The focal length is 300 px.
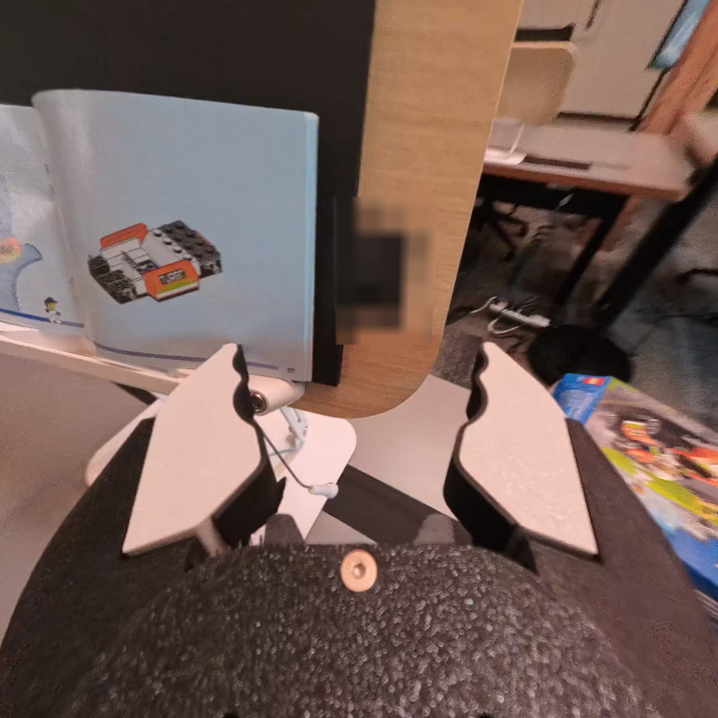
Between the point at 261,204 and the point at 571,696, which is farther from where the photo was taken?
the point at 261,204

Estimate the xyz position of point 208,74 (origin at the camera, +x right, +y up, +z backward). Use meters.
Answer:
(-0.048, 0.090, -0.096)

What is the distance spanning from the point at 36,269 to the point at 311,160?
0.157 metres

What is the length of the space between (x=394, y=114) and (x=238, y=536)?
125mm

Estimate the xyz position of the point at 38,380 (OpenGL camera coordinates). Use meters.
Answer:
(-0.390, -0.026, -0.367)

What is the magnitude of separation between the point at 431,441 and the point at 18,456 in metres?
0.417

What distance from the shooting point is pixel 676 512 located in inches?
8.74

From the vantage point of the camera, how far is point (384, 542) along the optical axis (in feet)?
0.822

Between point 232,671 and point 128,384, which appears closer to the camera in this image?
point 232,671

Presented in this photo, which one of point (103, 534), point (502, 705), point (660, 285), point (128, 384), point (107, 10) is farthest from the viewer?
point (660, 285)

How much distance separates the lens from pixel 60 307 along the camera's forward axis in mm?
160

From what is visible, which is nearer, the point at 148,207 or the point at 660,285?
the point at 148,207

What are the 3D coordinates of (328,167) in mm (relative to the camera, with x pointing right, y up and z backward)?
(-10, 65, -102)

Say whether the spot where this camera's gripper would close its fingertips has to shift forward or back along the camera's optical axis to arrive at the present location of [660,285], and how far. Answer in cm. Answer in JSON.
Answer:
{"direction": "forward", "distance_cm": 157.3}

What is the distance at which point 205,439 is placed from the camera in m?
0.078

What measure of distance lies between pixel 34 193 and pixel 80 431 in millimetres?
276

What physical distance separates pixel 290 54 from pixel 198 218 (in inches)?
2.38

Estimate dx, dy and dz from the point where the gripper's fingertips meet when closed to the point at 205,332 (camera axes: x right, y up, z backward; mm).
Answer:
(-68, 3, 11)

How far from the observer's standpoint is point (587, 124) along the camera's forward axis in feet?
14.522

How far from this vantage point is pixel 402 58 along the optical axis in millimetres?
88

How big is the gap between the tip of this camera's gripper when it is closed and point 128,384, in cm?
11.8

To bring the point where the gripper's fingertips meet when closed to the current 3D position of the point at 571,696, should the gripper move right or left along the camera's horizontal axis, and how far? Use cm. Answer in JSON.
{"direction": "right", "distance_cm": 2.7}

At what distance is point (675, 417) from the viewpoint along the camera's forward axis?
0.910 ft

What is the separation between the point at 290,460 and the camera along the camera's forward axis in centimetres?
29.4

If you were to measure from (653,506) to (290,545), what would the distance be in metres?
0.298

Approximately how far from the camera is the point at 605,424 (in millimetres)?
270

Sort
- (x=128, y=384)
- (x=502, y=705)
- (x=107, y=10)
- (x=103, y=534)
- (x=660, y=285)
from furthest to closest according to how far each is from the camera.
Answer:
(x=660, y=285) > (x=128, y=384) > (x=107, y=10) > (x=103, y=534) > (x=502, y=705)
